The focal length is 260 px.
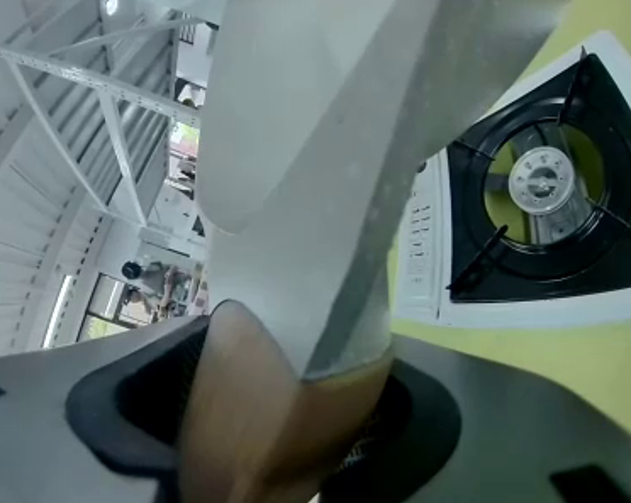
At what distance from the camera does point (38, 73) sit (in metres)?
0.47

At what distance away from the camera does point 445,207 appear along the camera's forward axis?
31.8 centimetres

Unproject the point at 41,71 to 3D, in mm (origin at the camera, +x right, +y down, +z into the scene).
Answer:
(-1075, -672, 489)

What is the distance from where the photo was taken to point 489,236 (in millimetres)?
266

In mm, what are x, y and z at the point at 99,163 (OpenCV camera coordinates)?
(-1593, -599, 1401)

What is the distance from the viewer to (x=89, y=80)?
47.5cm

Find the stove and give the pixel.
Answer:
(560, 195)

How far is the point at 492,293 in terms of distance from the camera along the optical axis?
25.2cm

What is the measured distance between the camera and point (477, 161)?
29.0cm

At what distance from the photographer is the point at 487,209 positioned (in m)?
0.27

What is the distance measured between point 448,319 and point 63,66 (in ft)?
3.63

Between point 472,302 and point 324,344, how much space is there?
259 mm

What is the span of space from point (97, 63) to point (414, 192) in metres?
1.69

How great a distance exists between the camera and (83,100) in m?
0.89
